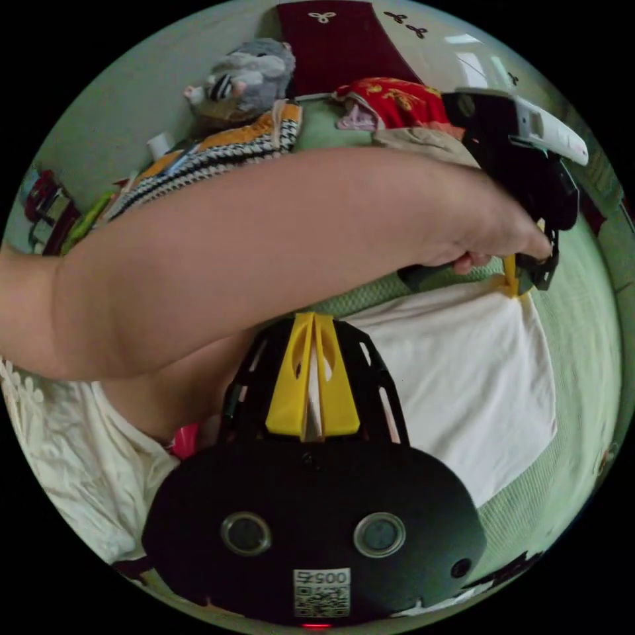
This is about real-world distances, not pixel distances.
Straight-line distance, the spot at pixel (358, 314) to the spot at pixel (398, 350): 6.5 cm.
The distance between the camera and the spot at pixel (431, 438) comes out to 15.9 cm.
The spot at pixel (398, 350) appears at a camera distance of 19.8 cm.
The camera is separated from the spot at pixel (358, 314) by 22.1 cm.
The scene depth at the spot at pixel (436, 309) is 20.6 cm.
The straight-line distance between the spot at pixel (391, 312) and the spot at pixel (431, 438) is 15.6 cm.
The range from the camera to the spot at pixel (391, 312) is 21.2 cm.
